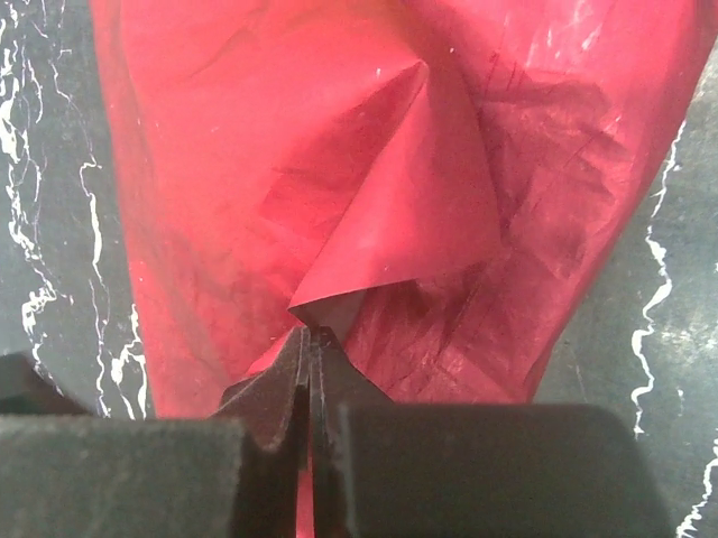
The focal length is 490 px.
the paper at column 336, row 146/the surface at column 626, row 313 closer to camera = the paper at column 336, row 146
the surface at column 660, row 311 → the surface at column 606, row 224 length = 5.3 cm
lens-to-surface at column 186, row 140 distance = 18.3 cm
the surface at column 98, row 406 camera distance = 36.2 cm
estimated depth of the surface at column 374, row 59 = 14.3 cm
